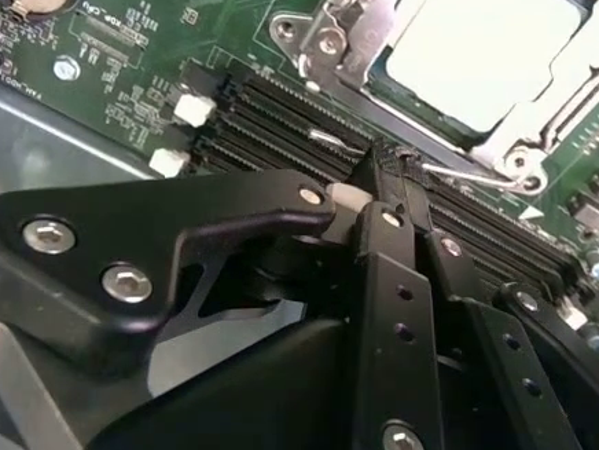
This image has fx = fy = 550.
Operator: Which is the more faraway one, the point at 498,105 or the point at 539,436?
Robot: point at 498,105
Operator: What's the range from the camera to the point at 10,258, in cm? Number only.
Robot: 6.8
Operator: Quick one: depth of the point at 337,226, in cm? Number only.
Robot: 11.5
Operator: Judging from the image, how far is the point at 337,226 from the point at 498,105, in cm? Number only.
Robot: 7.3
